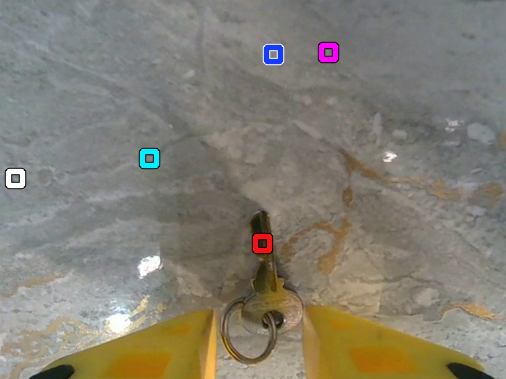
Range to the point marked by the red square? Roughly 3.4 in.
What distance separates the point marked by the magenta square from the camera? It's 2.7 in away.
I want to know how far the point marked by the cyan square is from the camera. Close to 3.2 in.
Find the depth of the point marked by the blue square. Around 2.8 in.
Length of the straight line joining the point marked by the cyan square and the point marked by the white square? Roughly 1.3 in in a straight line.
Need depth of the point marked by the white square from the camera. I'd say 3.3 in.
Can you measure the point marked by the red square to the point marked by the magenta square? Close to 1.7 in.
